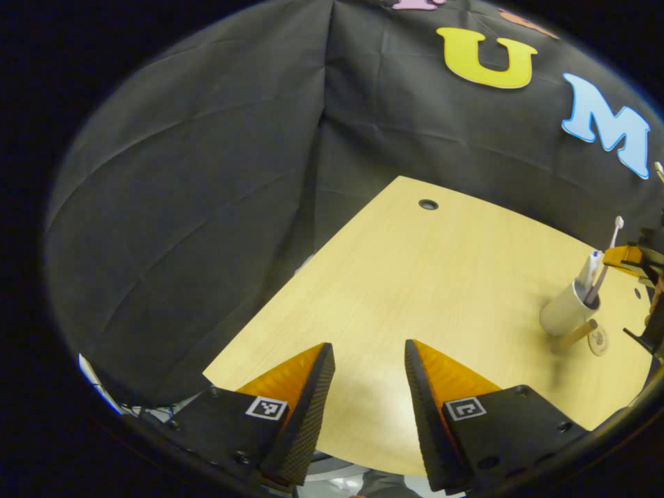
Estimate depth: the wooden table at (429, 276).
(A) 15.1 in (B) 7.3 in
A
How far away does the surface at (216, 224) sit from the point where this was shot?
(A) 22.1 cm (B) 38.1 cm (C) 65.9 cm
C
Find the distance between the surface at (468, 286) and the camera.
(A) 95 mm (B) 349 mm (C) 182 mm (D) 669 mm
B
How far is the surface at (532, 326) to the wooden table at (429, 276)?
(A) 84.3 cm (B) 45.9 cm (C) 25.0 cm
C
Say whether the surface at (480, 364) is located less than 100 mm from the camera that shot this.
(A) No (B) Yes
A
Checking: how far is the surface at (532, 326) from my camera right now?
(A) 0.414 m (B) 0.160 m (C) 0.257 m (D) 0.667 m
C
